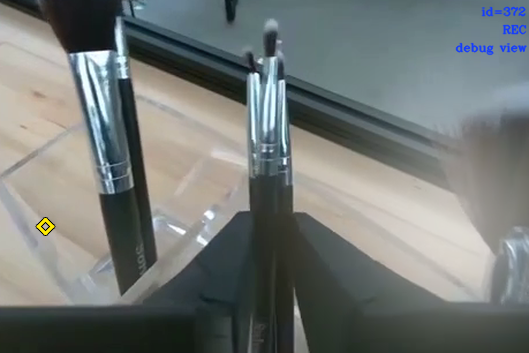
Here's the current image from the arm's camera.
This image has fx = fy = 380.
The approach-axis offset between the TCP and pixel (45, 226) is seven centimetres.
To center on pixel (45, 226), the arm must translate left.
